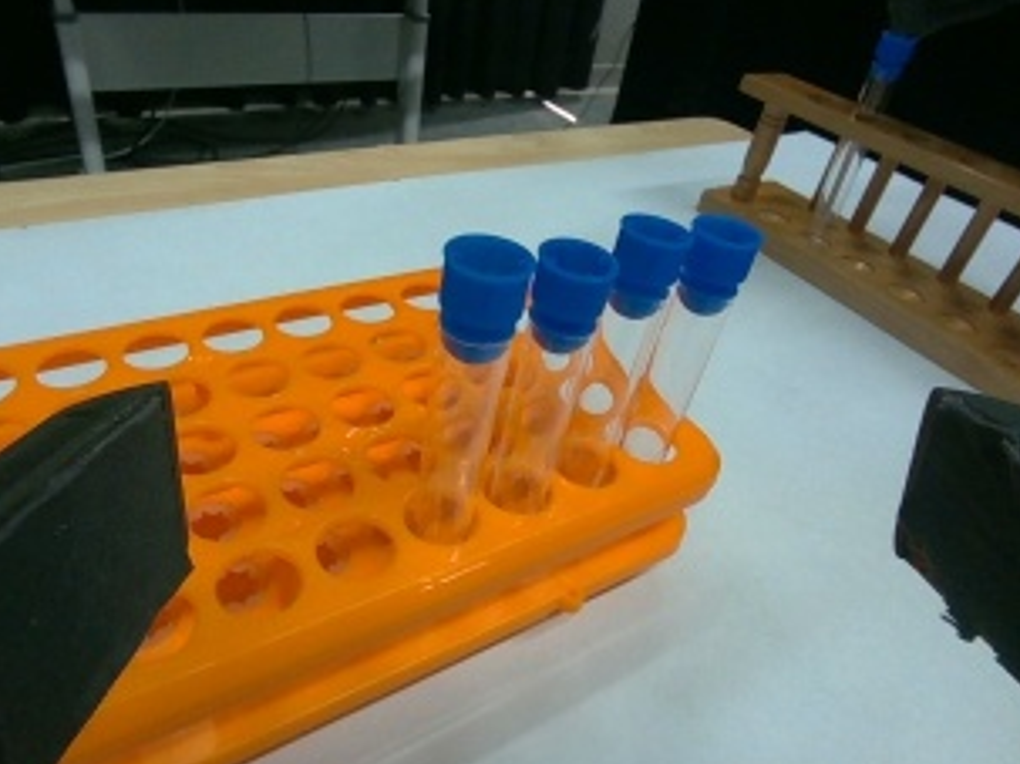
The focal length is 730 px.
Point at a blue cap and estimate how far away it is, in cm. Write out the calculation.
Pixel: (489, 264)
Opposite edges: (475, 363), (492, 236)
Size in the image = √((492 − 475)² + (363 − 236)²) = 128 px
Actual size ≈ 2.3 cm
Depth = focal length × actual size / size in the image = 730 × 2.3 / 128 = 13.1 cm
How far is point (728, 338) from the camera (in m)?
0.35
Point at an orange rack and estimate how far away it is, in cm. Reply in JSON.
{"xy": [324, 610], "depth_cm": 15.2}
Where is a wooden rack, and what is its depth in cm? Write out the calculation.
Pixel: (1014, 358)
Opposite edges: (907, 341), (982, 157)
Size in the image = √((982 − 907)² + (341 − 157)²) = 199 px
Actual size ≈ 9.1 cm
Depth = focal length × actual size / size in the image = 730 × 9.1 / 199 = 33.4 cm
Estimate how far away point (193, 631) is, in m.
0.15
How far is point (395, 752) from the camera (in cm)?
18.0
